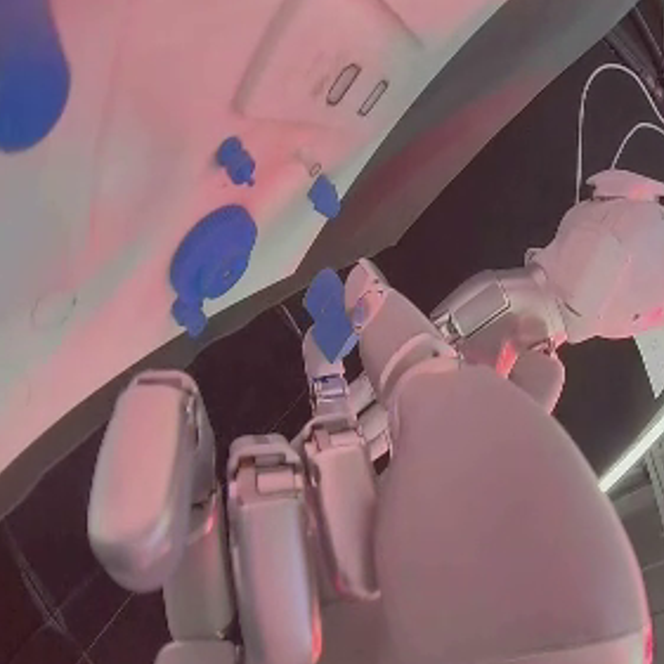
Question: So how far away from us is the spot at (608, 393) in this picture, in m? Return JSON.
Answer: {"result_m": 0.84}

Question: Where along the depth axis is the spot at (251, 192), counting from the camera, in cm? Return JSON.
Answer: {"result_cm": 20}

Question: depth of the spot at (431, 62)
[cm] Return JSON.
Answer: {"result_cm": 21}

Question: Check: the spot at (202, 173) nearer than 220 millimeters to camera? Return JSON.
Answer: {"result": true}

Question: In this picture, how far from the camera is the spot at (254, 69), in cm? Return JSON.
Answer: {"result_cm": 13}

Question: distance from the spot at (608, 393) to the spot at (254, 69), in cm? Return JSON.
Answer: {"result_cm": 127}

